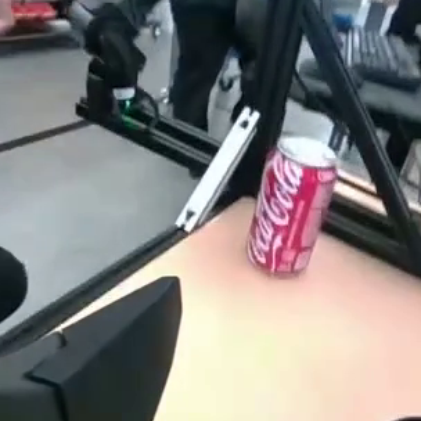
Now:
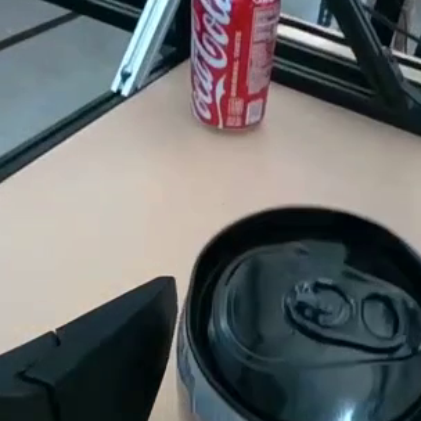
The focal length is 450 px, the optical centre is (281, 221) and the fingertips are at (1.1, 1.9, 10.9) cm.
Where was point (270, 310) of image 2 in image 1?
out of view
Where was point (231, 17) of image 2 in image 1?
[299, 189]
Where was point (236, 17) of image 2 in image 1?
[302, 190]
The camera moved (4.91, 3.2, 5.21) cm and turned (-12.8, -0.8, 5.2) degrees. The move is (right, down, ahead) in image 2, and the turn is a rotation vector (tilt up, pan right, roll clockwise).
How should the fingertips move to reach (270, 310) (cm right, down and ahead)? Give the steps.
Same point in image 1: out of view, so can't triangulate
Estimated depth ≈ 9.4 cm
Right of the camera = (x - centre x) * depth / focal length = (270 - 281) * 9.4 / 450 = -0.2 cm
Down from the camera = (y - centre y) * depth / focal length = (310 - 221) * 9.4 / 450 = 1.9 cm
Offset = (right, down, depth) - fingertips = (-0.2, 1.9, 9.4) - (1.1, 1.9, 10.9) = (-1.3, 0.0, -1.5) cm
Between the fingers? yes
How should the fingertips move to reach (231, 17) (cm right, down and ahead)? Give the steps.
Same point in image 1: (299, 189)
Lens distortion: small
With the camera's turn undone = (299, 189) rotated by (12.8, 0.8, -5.2) degrees = (298, 83)
Disparity in x = 298 - 231 = 67 px
Pixels from centre = 298 - 281 = 17 px
Depth = (focal length * move right - pixels from centre * move ahead) / disparity = (450 * 4.91 - 17 * 5.21) / 67 = (2209.5 - 88.57) / 67 = 2120.93 / 67 = 31.7 cm
Right of the camera = (x - centre x) * depth / focal length = (231 - 281) * 31.7 / 450 = -3.5 cm
Down from the camera = (y - centre y) * depth / focal length = (17 - 221) * 31.7 / 450 = -14.4 cm
Offset = (right, down, depth) - fingertips = (-3.5, -14.4, 31.7) - (1.1, 1.9, 10.9) = (-4.6, -16.3, 20.8) cm
Between the fingers? no
